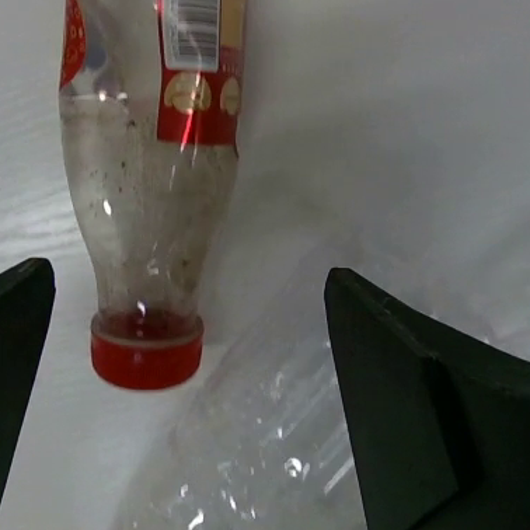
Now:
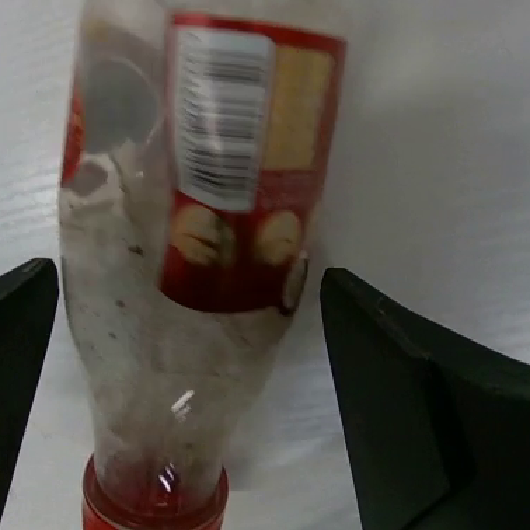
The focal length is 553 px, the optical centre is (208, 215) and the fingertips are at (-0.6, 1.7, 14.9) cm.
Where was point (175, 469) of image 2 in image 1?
[170, 288]
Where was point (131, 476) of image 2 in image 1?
[131, 303]
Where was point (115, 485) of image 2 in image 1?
[118, 312]
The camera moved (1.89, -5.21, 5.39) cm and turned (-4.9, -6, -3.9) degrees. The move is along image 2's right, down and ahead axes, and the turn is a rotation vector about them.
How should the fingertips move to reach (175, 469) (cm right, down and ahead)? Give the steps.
Same point in image 1: (170, 288)
Lens distortion: small
Without the rotation = (170, 288) rotated by (4.9, 6, 3.9) degrees = (225, 239)
Disparity in y = 239 − 469 = -230 px
Pixels from centre = 239 − 215 = 24 px
Depth = (focal length × move down − pixels from centre × move ahead) / disparity = (553 × (-5.21) − 24 × 5.39) / (-230) = (-2881.13 − 129.36) / (-230) = -3010.49 / (-230) = 13.1 cm
Right of the camera = (x − centre x) × depth / focal length = (175 − 208) × 13.1 / 553 = -0.8 cm
Down from the camera = (y − centre y) × depth / focal length = (469 − 215) × 13.1 / 553 = 6.0 cm
From the fingertips = (right, down, depth) − fingertips = (-0.8, 6.0, 13.1) − (-0.6, 1.7, 14.9) = (-0.2, 4.3, -1.8) cm
If I closed now, would that point be between the fingertips? maybe
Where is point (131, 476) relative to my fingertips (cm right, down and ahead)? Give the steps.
Same point in image 1: (131, 303)
Lens distortion: small
Without the rotation = (131, 303) rotated by (4.9, 6, 3.9) degrees = (186, 251)
Disparity in y = 251 − 476 = -225 px
Pixels from centre = 251 − 215 = 36 px
Depth = (focal length × move down − pixels from centre × move ahead) / disparity = (553 × (-5.21) − 36 × 5.39) / (-225) = (-2881.13 − 194.04) / (-225) = -3075.17 / (-225) = 13.7 cm
Right of the camera = (x − centre x) × depth / focal length = (131 − 208) × 13.7 / 553 = -1.9 cm
Down from the camera = (y − centre y) × depth / focal length = (476 − 215) × 13.7 / 553 = 6.5 cm
From the fingertips = (right, down, depth) − fingertips = (-1.9, 6.5, 13.7) − (-0.6, 1.7, 14.9) = (-1.3, 4.8, -1.2) cm
If I closed now, would that point be between the fingertips? no
